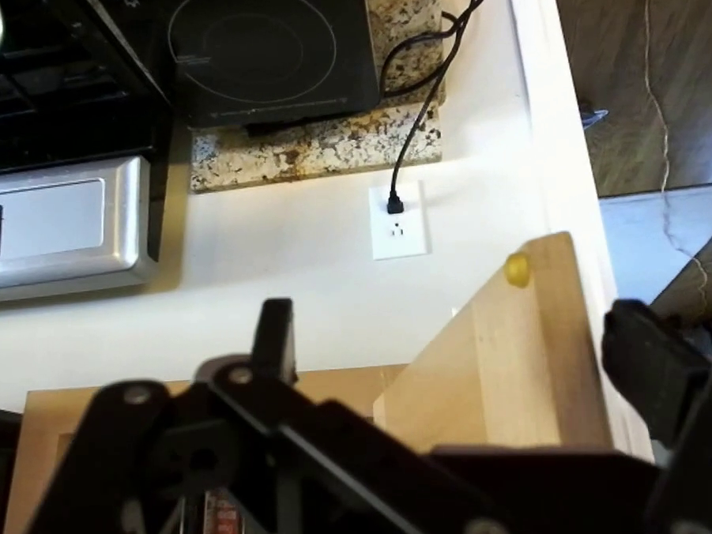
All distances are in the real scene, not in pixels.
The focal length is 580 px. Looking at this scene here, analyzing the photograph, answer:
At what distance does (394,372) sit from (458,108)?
0.58m

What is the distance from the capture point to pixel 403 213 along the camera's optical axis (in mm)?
889

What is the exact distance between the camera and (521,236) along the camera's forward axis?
84.6 centimetres

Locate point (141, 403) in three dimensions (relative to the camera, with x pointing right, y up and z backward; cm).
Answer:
(-3.9, -2.5, -10.4)

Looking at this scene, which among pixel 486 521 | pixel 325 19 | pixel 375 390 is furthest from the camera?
pixel 325 19

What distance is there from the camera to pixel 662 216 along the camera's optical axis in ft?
12.21

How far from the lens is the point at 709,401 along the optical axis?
10.6 centimetres

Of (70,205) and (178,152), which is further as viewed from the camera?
(178,152)

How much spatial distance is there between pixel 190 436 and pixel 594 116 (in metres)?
2.90

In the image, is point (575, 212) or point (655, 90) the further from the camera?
point (655, 90)

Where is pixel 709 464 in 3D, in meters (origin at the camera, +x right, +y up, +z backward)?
(0.052, -0.029, -0.086)

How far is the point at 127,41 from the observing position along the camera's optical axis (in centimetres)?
70.1

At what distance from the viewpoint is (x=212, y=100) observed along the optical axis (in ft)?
2.66

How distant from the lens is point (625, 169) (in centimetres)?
318.1

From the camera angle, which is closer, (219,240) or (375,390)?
(375,390)

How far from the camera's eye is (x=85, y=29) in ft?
2.42

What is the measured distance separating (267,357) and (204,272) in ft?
2.69

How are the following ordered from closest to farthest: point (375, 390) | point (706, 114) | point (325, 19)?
point (375, 390), point (325, 19), point (706, 114)

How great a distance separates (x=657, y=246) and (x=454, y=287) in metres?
3.86

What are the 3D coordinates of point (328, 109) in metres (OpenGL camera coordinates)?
(-0.041, 0.230, -0.847)

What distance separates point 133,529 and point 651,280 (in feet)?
17.04

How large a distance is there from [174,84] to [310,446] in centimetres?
77.6

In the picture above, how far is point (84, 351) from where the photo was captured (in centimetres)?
89.9
